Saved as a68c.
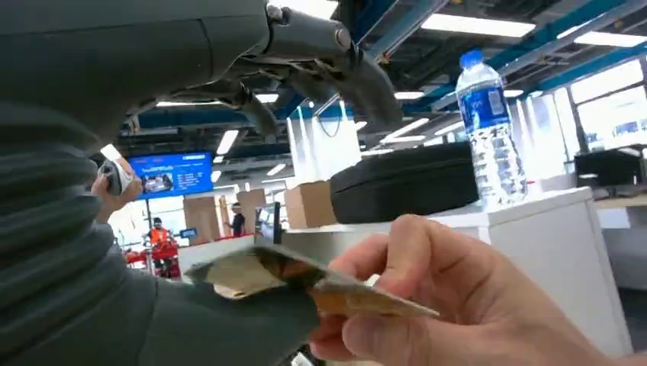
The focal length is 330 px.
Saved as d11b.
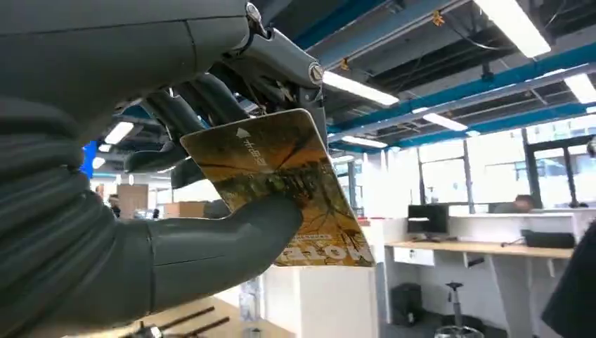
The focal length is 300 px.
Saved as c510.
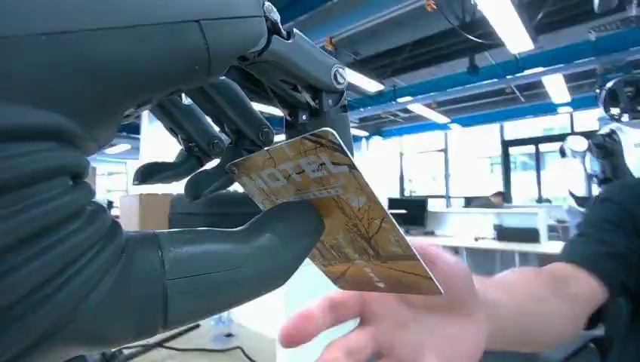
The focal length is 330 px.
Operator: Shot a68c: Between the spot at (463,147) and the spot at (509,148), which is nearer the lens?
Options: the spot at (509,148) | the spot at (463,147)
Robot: the spot at (509,148)
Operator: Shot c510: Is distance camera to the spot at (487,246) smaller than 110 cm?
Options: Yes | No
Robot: No
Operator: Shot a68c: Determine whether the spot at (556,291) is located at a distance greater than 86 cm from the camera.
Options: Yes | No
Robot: No
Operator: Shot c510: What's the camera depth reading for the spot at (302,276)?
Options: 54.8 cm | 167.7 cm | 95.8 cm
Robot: 54.8 cm
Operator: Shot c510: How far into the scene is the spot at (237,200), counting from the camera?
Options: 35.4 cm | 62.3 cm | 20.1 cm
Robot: 62.3 cm
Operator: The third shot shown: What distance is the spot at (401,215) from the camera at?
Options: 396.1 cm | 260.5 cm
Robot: 260.5 cm
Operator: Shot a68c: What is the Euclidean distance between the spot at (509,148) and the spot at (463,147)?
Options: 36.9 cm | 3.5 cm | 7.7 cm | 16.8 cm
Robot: 7.7 cm
